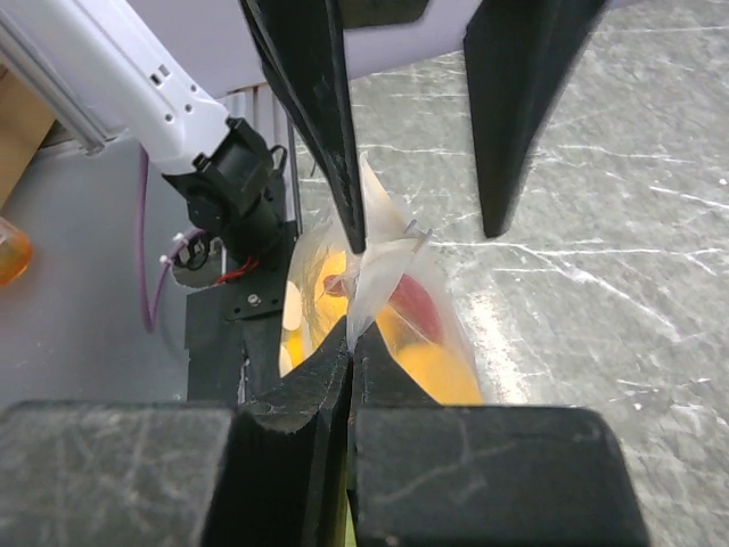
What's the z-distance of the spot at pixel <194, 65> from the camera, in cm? Estimated at 63.3 centimetres.
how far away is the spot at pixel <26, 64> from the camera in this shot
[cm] Close to 56.0 centimetres.
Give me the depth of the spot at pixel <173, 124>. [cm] Depth: 34.4 centimetres.
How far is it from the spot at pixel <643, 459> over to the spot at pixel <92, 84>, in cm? Roughly 48.8 centimetres.
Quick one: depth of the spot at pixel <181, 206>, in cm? About 56.0 centimetres.
